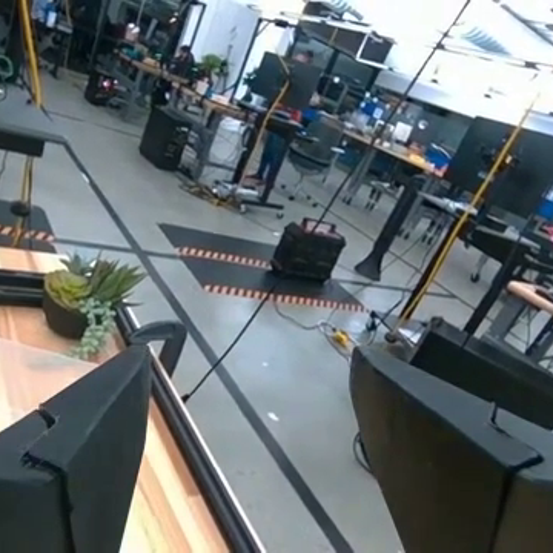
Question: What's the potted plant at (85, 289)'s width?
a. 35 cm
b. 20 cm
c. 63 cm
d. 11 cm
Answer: d. 11 cm

